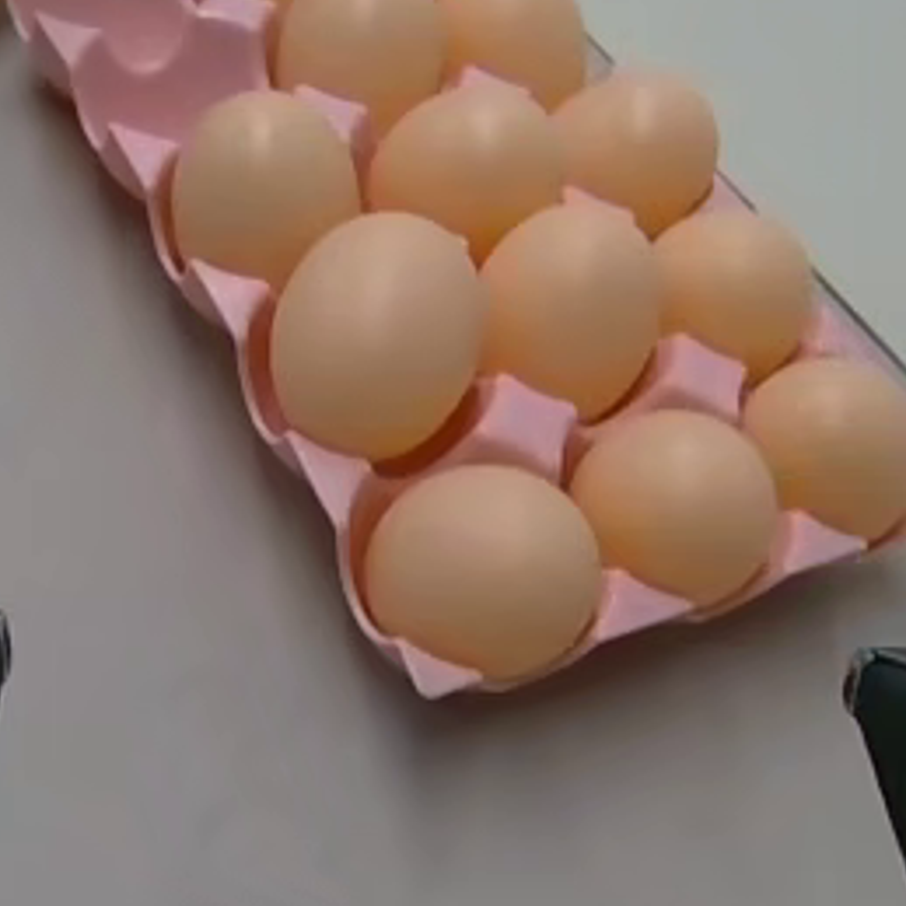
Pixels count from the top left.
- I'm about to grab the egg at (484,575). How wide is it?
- roughly 0.04 m
